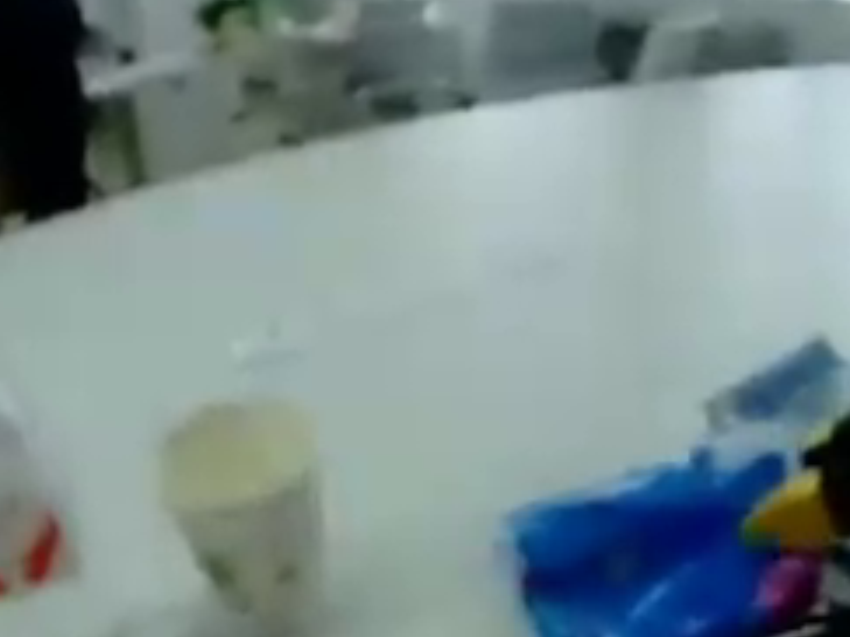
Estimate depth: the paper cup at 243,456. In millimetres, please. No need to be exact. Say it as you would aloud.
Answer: two hundred eighty-nine millimetres
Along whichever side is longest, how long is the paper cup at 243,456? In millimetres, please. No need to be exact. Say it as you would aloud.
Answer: eighty-five millimetres
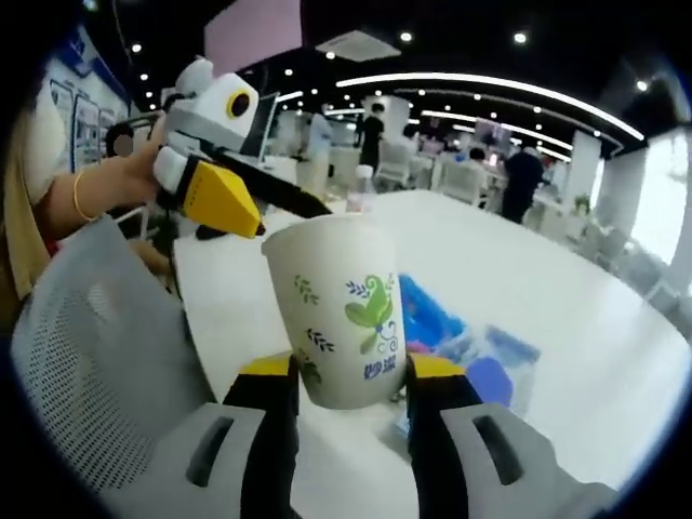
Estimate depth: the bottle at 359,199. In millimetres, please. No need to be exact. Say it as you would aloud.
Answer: four hundred forty-two millimetres
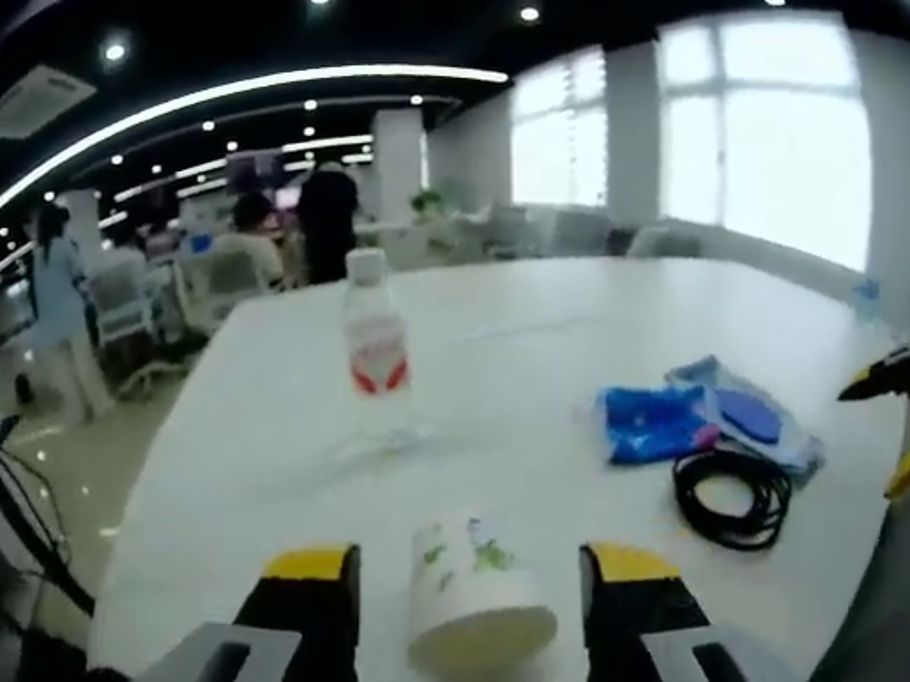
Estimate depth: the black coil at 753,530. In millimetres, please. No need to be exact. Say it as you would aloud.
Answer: two hundred nine millimetres
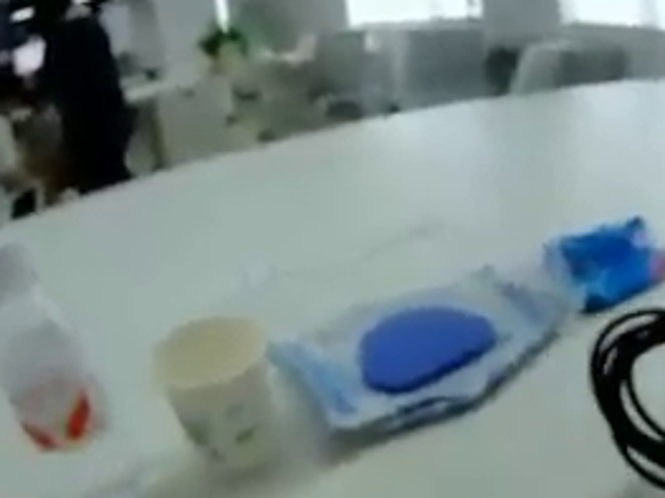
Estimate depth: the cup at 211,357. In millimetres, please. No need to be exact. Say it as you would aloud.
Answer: three hundred five millimetres
